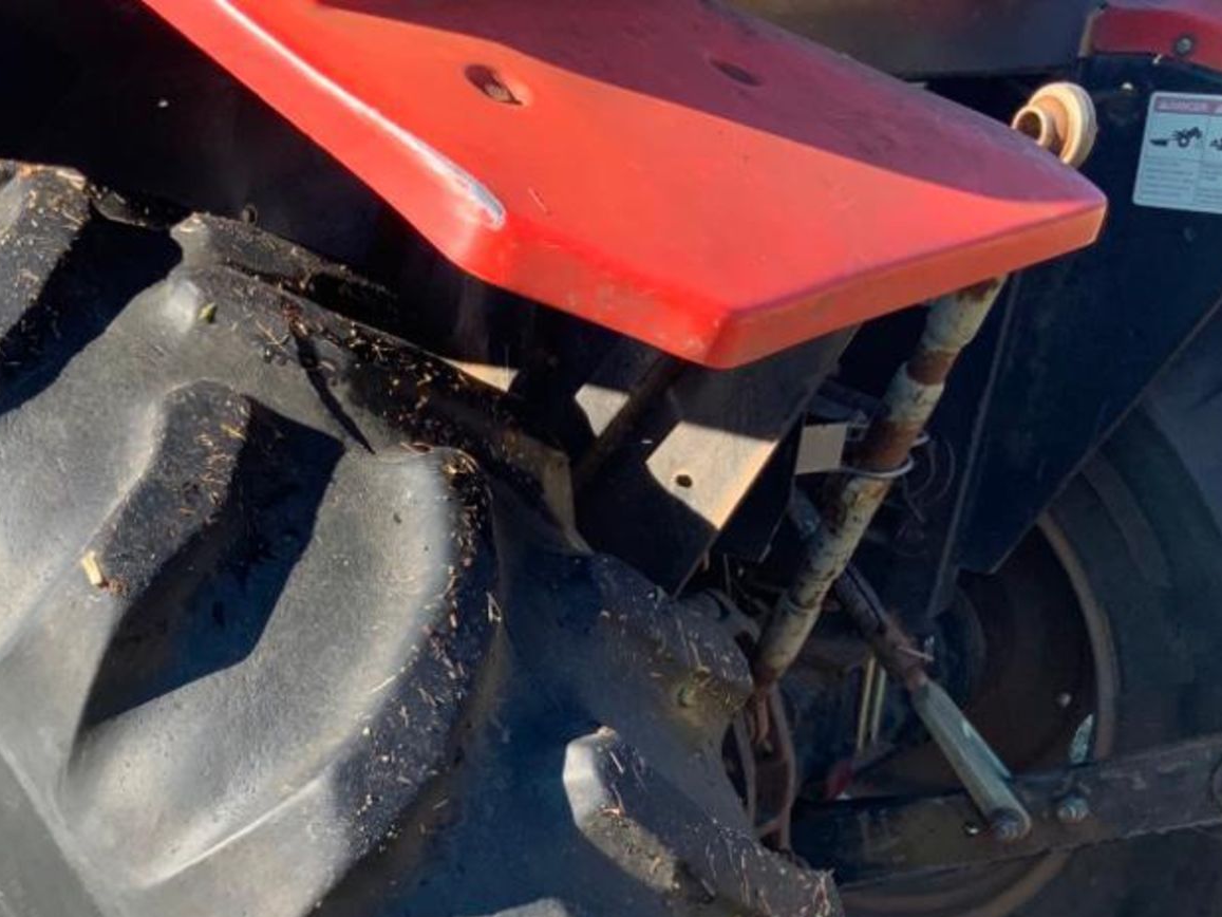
Q: From this vantage point, how far off is the warning decal sticker? I need it in m. Digits only.
A: 2.75
Q: Would the rusty metal rod near 872,478 be more than 0.98m from the camera in this shot? Answer yes or no.
A: Yes.
Q: What's the z-distance of the point at 283,510 from the camera? I need it in m. Digits only.
A: 2.10
Q: Give an estimate of the distance between the warning decal sticker near 1205,152 and the rusty metal rod near 872,478. I need it in m. Digits only.
A: 0.61
